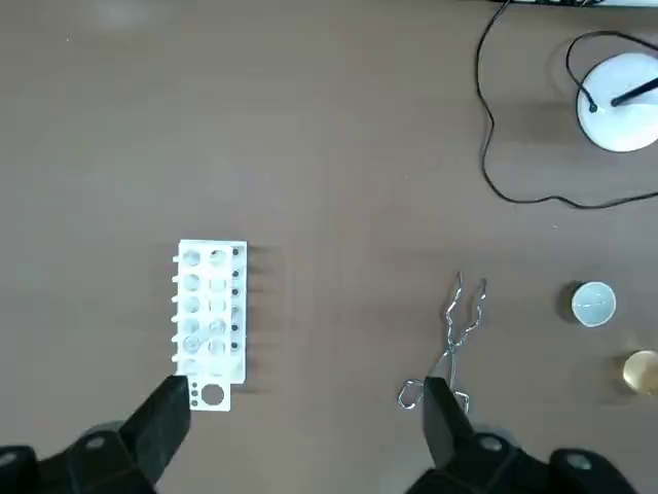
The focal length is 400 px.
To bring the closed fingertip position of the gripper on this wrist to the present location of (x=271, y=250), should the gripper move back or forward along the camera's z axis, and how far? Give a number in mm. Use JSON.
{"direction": "forward", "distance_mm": 450}

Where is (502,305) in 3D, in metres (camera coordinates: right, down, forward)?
(0.264, 0.081, 0.614)

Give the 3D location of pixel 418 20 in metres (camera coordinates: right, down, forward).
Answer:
(0.129, -0.339, 0.578)

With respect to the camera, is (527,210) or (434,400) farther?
(527,210)

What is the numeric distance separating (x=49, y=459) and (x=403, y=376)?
1.880 ft

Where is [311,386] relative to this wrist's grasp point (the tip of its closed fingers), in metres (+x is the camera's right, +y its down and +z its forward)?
(-0.023, 0.159, 0.469)

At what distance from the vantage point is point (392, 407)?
62.8cm

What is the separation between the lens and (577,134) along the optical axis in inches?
23.30

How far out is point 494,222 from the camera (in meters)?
0.603

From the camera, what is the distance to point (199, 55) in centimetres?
58.1

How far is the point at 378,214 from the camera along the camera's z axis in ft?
1.975

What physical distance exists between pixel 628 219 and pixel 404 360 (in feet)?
1.325

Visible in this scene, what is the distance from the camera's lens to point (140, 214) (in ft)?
1.974

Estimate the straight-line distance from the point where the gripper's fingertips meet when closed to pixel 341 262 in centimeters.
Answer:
45.4

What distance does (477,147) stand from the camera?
0.593m

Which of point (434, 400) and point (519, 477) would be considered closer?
point (519, 477)

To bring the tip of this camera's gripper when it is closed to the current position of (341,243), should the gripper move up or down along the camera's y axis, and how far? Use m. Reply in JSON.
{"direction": "up", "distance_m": 0.065}

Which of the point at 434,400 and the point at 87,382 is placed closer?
the point at 434,400

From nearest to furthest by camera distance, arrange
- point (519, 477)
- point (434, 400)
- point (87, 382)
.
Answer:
1. point (519, 477)
2. point (434, 400)
3. point (87, 382)

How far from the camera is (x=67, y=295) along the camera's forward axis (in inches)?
24.11

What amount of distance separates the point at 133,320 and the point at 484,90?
637mm

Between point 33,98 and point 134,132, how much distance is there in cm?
15.6

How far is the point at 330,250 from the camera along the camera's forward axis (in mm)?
606

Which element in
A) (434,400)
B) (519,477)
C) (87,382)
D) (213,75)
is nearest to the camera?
(519,477)

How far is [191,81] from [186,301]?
32.2 cm

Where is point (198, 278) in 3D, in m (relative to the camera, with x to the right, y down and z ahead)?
(-0.170, 0.033, 0.515)

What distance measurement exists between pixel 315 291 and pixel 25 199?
462 millimetres
